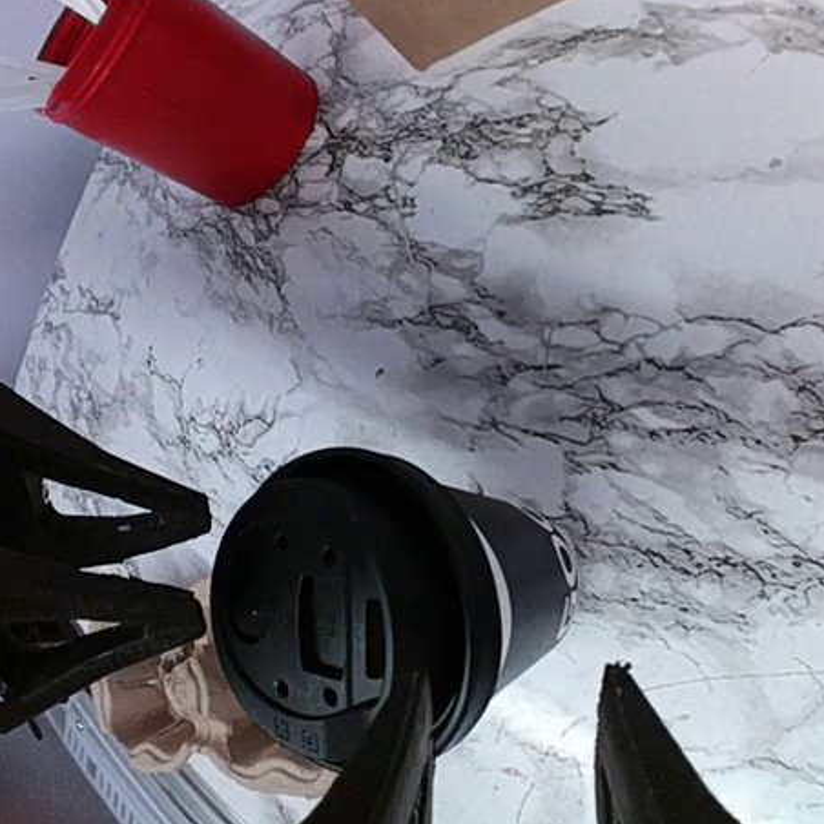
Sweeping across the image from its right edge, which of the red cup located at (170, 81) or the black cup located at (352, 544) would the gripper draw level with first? the black cup
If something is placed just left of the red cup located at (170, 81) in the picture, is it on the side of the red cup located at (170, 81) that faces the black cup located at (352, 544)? no
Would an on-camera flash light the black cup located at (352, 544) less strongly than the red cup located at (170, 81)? no
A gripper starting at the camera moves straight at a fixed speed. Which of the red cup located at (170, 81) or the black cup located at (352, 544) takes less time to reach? the black cup
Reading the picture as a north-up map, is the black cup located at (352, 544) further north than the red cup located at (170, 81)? no
